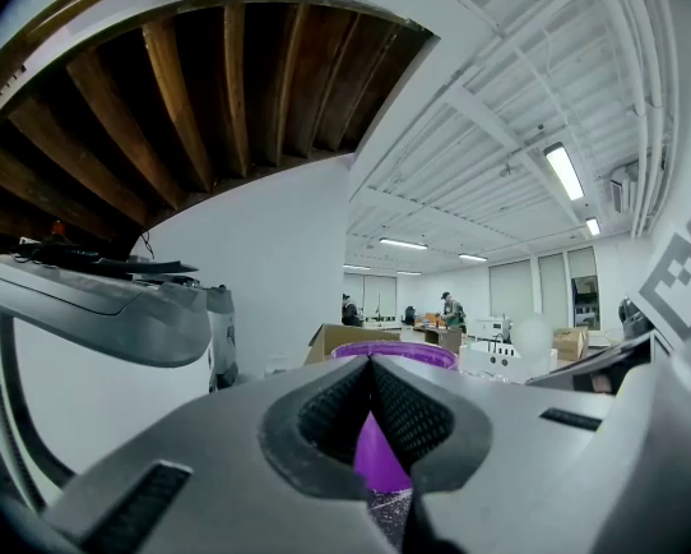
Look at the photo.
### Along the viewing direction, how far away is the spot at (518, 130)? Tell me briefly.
Roughly 107 centimetres from the viewpoint.

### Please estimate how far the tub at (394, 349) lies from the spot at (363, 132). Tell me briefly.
roughly 181 centimetres

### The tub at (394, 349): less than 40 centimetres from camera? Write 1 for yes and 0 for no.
1

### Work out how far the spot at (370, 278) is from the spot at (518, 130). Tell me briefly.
430 centimetres

